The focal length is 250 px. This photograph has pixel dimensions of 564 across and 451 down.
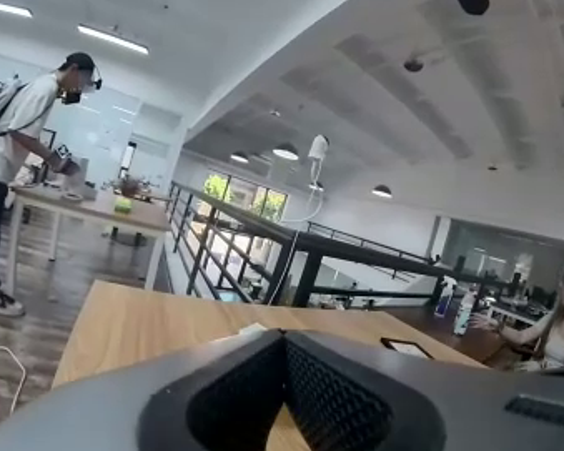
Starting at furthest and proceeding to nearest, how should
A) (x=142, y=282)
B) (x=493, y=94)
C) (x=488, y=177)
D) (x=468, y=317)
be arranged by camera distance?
(x=488, y=177)
(x=493, y=94)
(x=142, y=282)
(x=468, y=317)

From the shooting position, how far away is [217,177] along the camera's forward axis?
6128 millimetres

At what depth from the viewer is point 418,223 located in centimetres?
534.4

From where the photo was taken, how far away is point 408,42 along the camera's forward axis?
251.8 centimetres

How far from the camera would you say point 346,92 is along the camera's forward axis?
4.089 meters

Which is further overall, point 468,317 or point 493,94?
point 493,94

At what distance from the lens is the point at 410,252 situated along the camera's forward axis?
5.358 metres

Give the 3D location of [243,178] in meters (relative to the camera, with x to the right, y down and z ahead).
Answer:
(-0.938, -1.135, 6.013)

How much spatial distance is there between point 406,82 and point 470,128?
1.630 m

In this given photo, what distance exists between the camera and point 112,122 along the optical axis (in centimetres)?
384.2

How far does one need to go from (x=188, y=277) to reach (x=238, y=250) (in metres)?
1.205

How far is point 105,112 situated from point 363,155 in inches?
236.58

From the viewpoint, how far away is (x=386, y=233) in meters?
5.727

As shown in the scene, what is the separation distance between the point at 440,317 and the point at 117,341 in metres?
1.609

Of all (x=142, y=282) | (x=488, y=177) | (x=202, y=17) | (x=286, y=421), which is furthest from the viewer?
(x=488, y=177)

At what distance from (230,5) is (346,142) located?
4186mm

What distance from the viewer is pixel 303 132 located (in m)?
6.205

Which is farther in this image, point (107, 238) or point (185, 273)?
point (107, 238)

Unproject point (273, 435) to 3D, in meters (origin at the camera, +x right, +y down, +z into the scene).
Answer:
(-0.012, 0.317, 0.321)

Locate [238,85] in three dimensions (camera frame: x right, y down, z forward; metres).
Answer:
(-0.425, -1.362, 2.219)

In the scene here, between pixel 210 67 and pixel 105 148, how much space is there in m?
2.593

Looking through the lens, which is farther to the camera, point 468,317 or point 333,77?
point 333,77

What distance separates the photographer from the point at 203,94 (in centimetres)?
453.8
